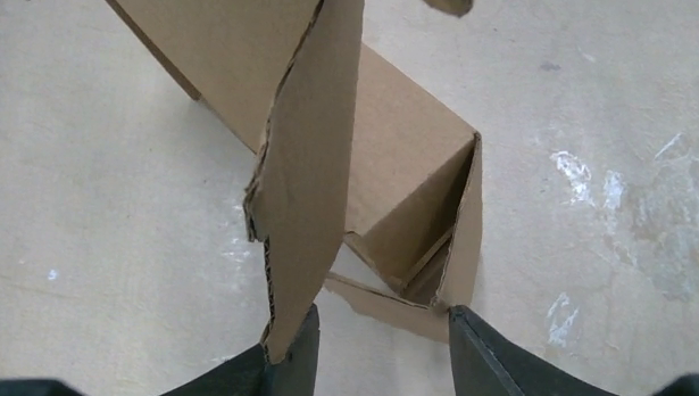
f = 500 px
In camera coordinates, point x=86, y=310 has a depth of twenty-six centimetres.
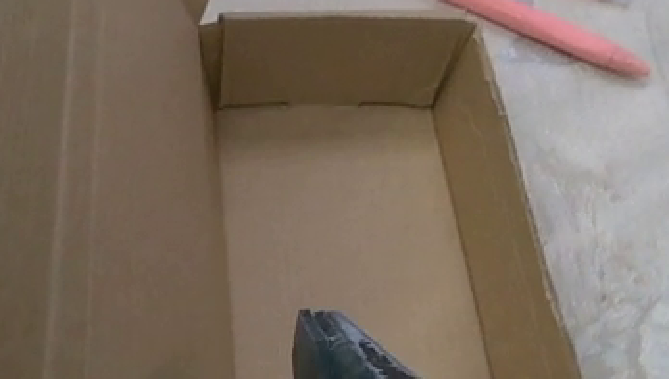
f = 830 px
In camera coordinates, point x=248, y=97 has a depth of thirty-three centimetres.
